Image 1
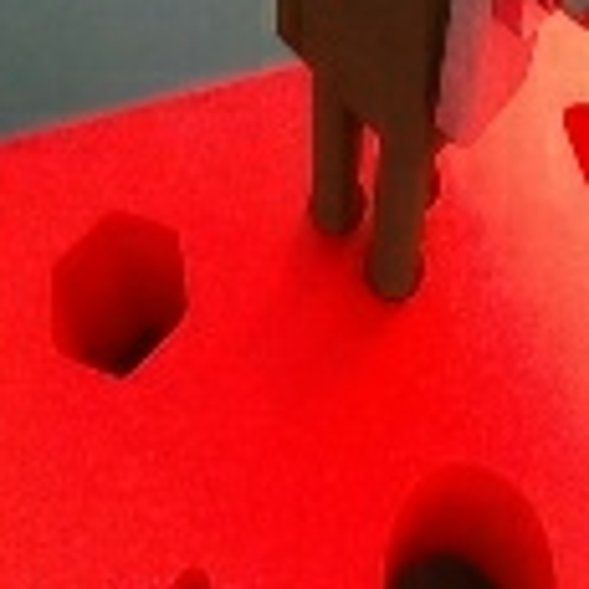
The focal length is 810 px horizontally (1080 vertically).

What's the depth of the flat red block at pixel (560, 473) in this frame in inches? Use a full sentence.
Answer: The range from the camera to the flat red block at pixel (560, 473) is 7.1 inches.
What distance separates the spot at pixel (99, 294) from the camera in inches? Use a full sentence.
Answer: In camera coordinates, the spot at pixel (99, 294) has a depth of 8.8 inches.
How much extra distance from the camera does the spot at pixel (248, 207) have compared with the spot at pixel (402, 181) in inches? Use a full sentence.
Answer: The depth of the spot at pixel (248, 207) minus the depth of the spot at pixel (402, 181) comes out to 2.0 inches.
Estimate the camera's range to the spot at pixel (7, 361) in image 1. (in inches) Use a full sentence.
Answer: The distance between the camera and the spot at pixel (7, 361) in image 1 comes out to 7.8 inches.
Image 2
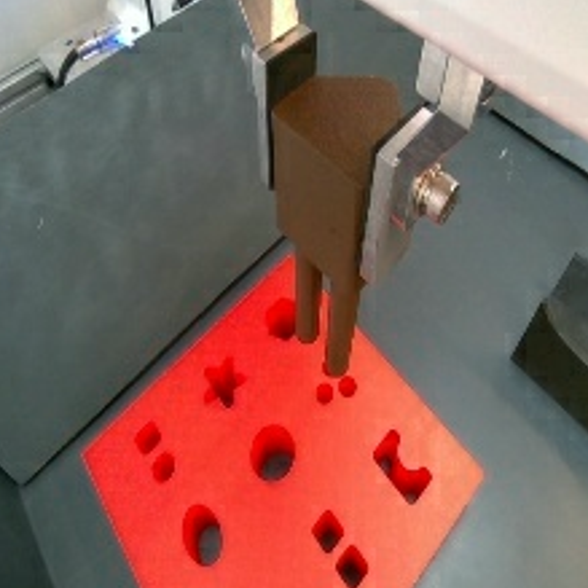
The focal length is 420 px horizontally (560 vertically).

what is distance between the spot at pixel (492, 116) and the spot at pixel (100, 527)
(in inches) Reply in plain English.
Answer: Straight-line distance, the spot at pixel (492, 116) to the spot at pixel (100, 527): 23.3 inches.
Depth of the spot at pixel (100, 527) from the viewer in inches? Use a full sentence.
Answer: The distance between the camera and the spot at pixel (100, 527) comes out to 14.6 inches.
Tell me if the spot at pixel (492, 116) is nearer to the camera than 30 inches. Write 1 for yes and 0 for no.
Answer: 1
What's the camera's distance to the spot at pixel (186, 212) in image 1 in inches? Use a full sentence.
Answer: The camera is separated from the spot at pixel (186, 212) in image 1 by 8.3 inches.
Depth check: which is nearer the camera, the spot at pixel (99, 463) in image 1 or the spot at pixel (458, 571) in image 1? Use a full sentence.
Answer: Comparing the spot at pixel (99, 463) in image 1 and the spot at pixel (458, 571) in image 1, the smaller distance from the camera belongs to the spot at pixel (99, 463) in image 1.
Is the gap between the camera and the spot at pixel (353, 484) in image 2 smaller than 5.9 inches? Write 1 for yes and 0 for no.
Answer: 0
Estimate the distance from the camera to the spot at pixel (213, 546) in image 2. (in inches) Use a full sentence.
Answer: The picture puts the spot at pixel (213, 546) in image 2 at a depth of 13.6 inches.
